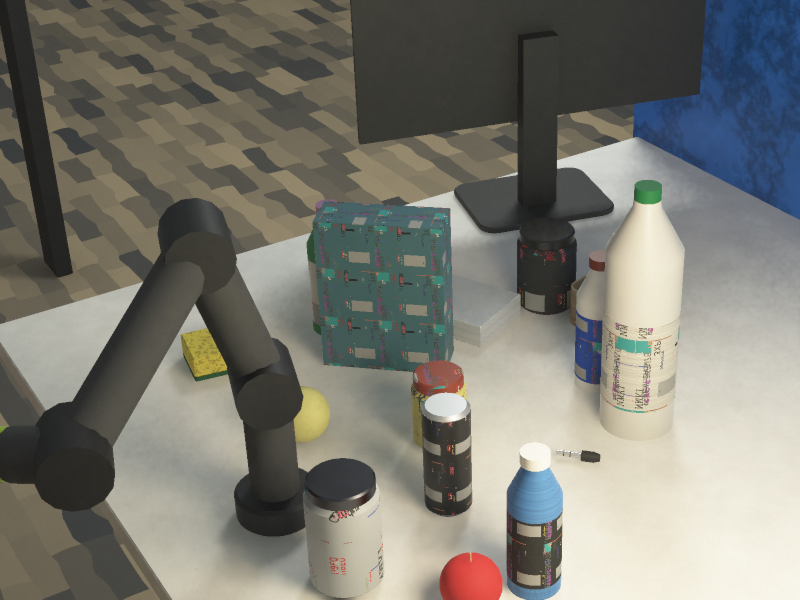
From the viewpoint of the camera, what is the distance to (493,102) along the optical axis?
6.971 ft

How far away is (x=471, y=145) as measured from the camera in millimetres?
3985

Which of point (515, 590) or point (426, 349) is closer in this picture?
point (515, 590)

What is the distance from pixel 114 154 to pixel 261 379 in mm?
2720

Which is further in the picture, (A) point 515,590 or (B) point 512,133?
(B) point 512,133

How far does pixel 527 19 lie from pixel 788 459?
0.79m

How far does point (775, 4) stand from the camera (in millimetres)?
2055

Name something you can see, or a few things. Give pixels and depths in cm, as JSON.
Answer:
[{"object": "plug", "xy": [582, 455], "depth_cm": 162.8}, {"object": "monitor", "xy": [519, 80], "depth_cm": 210.9}]

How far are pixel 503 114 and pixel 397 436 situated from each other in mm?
649

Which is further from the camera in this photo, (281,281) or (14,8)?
(14,8)

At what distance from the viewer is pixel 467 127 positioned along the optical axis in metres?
2.13

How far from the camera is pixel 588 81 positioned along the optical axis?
7.059 ft

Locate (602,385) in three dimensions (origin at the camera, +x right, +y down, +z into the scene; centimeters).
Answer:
(23.9, 10.1, 167.0)

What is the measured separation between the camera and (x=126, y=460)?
5.490ft

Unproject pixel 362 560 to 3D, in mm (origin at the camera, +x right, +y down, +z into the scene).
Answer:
(-38, 262, 1423)

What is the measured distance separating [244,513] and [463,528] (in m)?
0.24

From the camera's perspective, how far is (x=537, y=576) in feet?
4.65

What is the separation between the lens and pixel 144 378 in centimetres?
132.1
